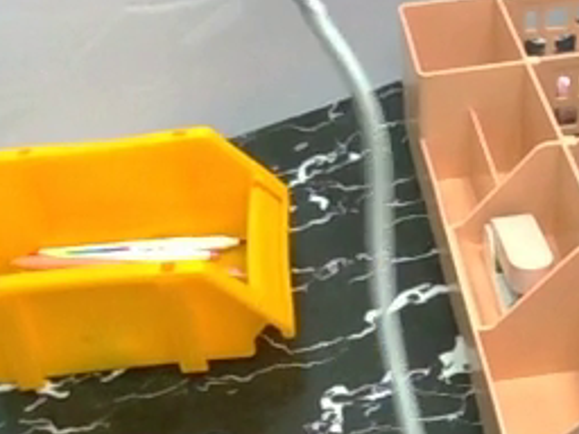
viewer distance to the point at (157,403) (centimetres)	51.8
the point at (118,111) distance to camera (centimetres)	70.5
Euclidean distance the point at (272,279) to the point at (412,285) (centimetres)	8.9
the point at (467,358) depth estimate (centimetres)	51.4
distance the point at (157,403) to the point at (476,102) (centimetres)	25.1
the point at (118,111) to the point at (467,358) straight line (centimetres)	32.0
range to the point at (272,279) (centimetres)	52.6
